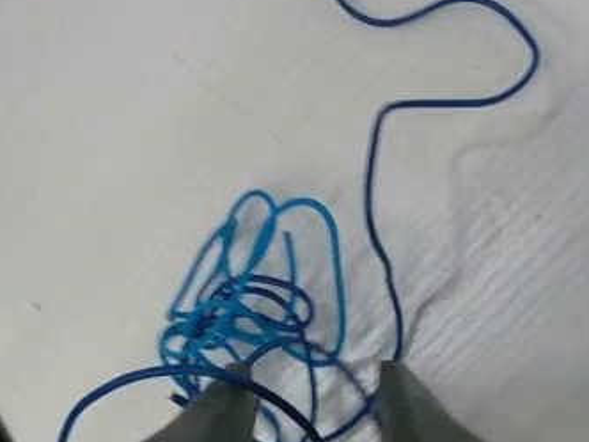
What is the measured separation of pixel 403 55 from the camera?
205 millimetres

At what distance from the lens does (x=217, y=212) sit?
8.69 inches

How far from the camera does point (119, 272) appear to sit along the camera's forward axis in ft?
0.76

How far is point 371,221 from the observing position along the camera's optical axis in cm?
19.9

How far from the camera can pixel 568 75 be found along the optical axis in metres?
0.18

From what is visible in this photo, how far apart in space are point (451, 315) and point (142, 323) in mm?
92

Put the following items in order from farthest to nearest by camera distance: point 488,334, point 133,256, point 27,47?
point 27,47 > point 133,256 > point 488,334

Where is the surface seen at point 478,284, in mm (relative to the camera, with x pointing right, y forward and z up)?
(44, 183, -16)

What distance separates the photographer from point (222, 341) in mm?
205

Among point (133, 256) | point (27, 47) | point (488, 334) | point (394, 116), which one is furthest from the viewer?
point (27, 47)

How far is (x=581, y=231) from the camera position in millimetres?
175

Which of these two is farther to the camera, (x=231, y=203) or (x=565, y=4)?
(x=231, y=203)

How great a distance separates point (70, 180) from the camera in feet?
0.81

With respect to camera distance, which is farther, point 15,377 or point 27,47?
point 27,47

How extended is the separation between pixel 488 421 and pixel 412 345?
0.03m

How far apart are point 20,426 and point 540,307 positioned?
0.527ft

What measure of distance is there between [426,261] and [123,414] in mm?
99

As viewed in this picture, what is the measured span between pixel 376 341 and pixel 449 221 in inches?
1.38

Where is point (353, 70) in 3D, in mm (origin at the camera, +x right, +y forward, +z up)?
(16, 211, 40)

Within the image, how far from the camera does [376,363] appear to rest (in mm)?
190

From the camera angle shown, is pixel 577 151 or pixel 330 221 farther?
pixel 330 221

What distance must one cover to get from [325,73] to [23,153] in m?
0.11

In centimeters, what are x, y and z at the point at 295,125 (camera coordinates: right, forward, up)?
(0.1, 21.6, 2.6)
